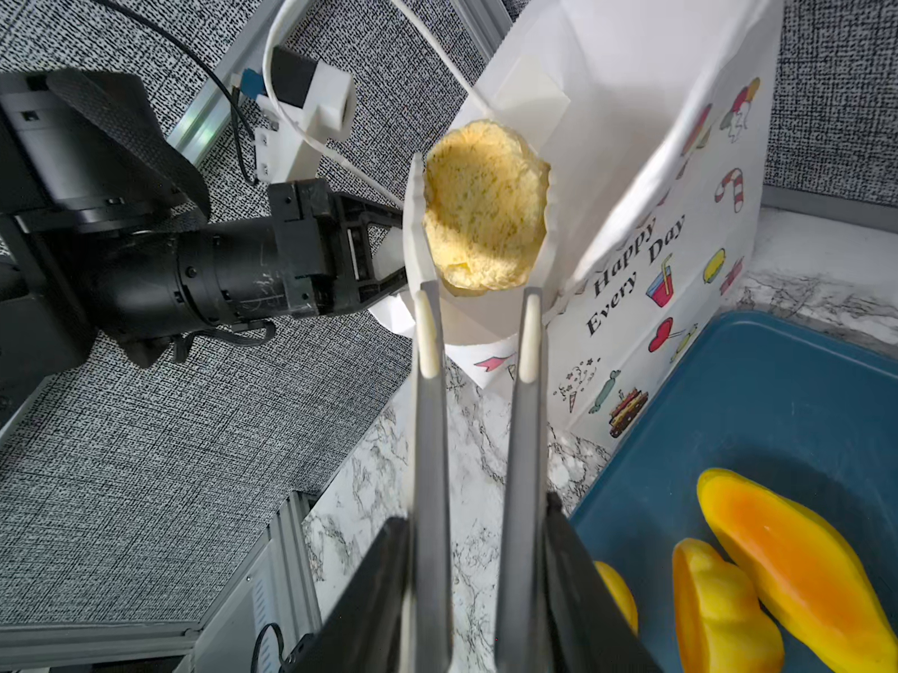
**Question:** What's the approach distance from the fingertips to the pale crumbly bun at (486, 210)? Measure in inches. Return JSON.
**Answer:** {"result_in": 3.8}

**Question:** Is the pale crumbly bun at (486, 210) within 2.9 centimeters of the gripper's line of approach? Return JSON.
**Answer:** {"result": false}

